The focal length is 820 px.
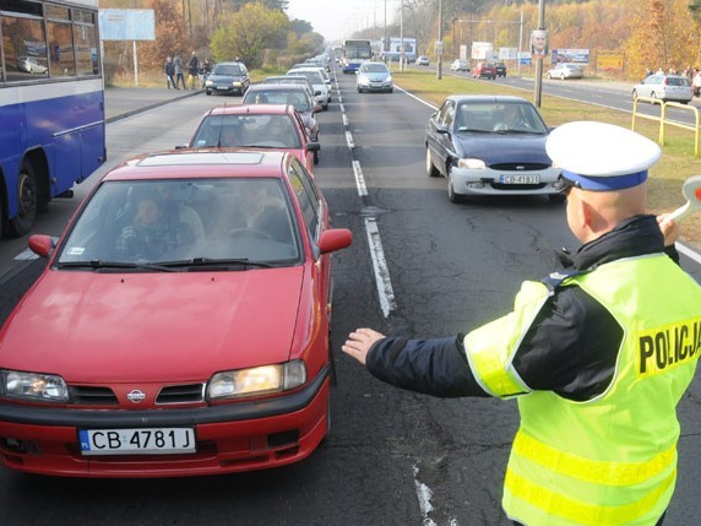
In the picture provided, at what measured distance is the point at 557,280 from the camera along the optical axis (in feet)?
6.77

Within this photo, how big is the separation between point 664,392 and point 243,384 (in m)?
2.29

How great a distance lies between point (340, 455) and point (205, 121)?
24.7ft

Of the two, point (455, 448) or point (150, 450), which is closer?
point (150, 450)

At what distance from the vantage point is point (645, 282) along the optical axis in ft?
6.69

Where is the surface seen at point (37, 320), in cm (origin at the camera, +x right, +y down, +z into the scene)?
(-169, 31, 445)

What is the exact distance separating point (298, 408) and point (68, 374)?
1.11m

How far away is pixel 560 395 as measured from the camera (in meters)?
2.09

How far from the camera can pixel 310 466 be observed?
4.47 meters

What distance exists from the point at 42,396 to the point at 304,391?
1.26 m

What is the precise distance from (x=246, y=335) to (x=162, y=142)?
698 inches

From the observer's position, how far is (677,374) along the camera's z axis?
2139 millimetres

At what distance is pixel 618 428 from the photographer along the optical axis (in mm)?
2069

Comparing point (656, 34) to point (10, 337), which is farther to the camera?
point (656, 34)

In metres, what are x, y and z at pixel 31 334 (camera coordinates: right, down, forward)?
(-1.67, 0.37, 4.32)

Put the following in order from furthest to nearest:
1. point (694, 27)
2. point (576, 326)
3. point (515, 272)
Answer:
point (694, 27)
point (515, 272)
point (576, 326)

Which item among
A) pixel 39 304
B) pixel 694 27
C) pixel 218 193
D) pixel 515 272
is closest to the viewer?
pixel 39 304

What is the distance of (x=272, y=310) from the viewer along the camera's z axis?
174 inches

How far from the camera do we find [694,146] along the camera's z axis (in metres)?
19.2

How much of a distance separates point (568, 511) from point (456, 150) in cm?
1042

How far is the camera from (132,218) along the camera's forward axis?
17.5 ft

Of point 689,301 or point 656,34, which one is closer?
point 689,301

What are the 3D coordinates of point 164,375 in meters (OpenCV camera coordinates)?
(-0.88, 0.53, 3.90)
